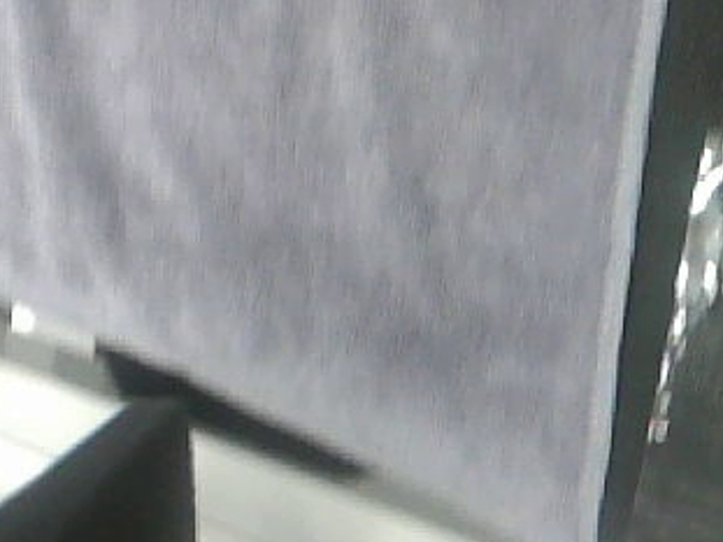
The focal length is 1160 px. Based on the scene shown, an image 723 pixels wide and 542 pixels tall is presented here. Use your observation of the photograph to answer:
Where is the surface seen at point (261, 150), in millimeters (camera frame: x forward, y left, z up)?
(304, 26, 31)

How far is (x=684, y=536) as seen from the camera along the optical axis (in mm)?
286

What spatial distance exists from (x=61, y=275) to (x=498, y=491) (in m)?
0.135

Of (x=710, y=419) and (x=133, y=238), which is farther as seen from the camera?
(x=133, y=238)

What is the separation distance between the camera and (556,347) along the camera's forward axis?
0.283 metres

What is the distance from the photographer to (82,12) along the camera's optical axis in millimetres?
315

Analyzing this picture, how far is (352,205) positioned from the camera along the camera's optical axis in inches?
11.67

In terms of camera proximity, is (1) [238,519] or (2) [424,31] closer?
(2) [424,31]

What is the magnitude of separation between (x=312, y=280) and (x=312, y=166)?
29 mm

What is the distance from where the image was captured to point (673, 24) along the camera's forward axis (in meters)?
0.256

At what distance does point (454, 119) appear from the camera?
281mm

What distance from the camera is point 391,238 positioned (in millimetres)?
294

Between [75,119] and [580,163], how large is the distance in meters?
0.139

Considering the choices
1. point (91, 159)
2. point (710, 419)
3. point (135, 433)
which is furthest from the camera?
point (91, 159)

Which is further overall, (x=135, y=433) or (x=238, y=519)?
(x=238, y=519)

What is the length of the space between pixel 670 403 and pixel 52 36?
0.188 m

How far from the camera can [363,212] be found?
29.5cm

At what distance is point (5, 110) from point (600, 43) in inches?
6.52

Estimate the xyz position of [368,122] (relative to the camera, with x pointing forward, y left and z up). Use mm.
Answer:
(290, -2, 37)

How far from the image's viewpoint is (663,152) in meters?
0.264

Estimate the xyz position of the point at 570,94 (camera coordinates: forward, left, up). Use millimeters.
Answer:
(268, -49, 42)

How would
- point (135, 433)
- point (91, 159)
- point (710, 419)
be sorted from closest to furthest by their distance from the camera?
point (135, 433) → point (710, 419) → point (91, 159)

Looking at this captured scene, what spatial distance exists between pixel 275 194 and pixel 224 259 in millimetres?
23
